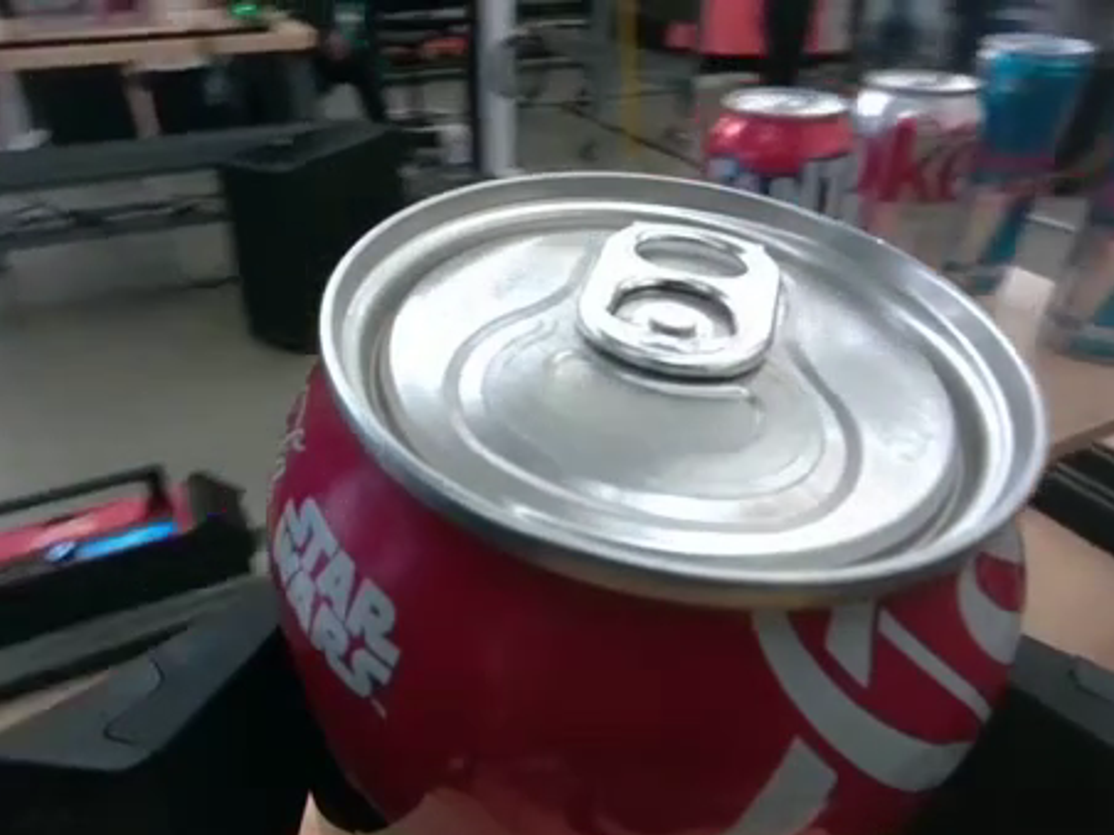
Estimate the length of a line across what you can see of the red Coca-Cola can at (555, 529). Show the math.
Physical size: about 6.4 cm
Opposite edges: (269, 529), (1011, 529)
Size in pixels = 1011 - 269 = 742 px
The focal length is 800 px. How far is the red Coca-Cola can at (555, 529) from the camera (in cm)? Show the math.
Distance = focal length * physical size / size in pixels = 800 * 6.4 / 742 = 6.9 cm
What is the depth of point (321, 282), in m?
2.444
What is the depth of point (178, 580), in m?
1.228
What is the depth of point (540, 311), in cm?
7.9
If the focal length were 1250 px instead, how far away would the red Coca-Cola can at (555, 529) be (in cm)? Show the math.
Distance = focal length * physical size / size in pixels = 1250 * 6.4 / 742 = 10.8 cm
